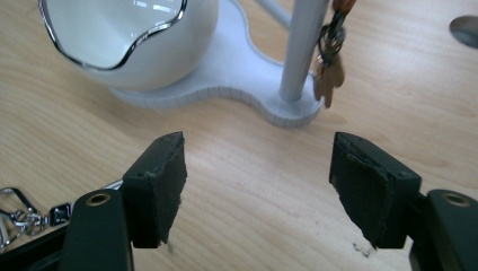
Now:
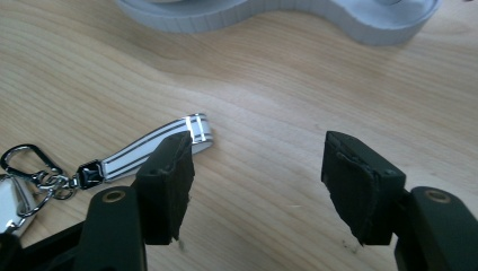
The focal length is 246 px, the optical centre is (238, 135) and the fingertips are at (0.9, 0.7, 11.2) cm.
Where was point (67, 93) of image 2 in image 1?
[52, 147]
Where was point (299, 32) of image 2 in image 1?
[232, 114]
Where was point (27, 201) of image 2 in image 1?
[2, 235]
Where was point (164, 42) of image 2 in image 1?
[134, 114]
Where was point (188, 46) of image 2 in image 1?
[152, 119]
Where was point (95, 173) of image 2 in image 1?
[64, 213]
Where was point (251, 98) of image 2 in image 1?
[194, 161]
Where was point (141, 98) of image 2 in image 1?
[111, 155]
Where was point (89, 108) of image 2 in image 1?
[68, 161]
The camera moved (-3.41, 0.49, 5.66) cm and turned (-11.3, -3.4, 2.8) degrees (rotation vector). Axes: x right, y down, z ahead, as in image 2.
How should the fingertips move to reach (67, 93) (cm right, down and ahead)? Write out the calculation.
Same point in image 1: (52, 147)
Lens distortion: small, but the point shifts too little to triangulate reliably
Depth ~ 17.5 cm
Right of the camera = (x - centre x) * depth / focal length = (67 - 238) * 17.5 / 246 = -12.2 cm
Down from the camera = (y - centre y) * depth / focal length = (93 - 135) * 17.5 / 246 = -3.0 cm
From the fingertips = (right, down, depth) - fingertips = (-12.2, -3.0, 17.5) - (0.9, 0.7, 11.2) = (-13.1, -3.7, 6.3) cm
Between the fingers? no
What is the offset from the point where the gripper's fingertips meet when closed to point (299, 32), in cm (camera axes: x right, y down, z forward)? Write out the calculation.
Same point in image 1: (232, 114)
Lens distortion: small
With the camera's turn undone = (232, 114) rotated by (11.3, 3.4, -2.8) degrees = (244, 64)
Parallax in x = 244 - 299 = -55 px
Pixels from centre = 244 - 238 = 6 px
Depth = (focal length * move right - pixels from centre * move ahead) / parallax = (246 * (-3.41) - 6 * 5.66) / (-55) = (-838.86 - 33.96) / (-55) = -872.82 / (-55) = 15.9 cm
Right of the camera = (x - centre x) * depth / focal length = (299 - 238) * 15.9 / 246 = 3.9 cm
Down from the camera = (y - centre y) * depth / focal length = (32 - 135) * 15.9 / 246 = -6.7 cm
From the fingertips = (right, down, depth) - fingertips = (3.9, -6.7, 15.9) - (0.9, 0.7, 11.2) = (3.0, -7.4, 4.7) cm
Between the fingers? no
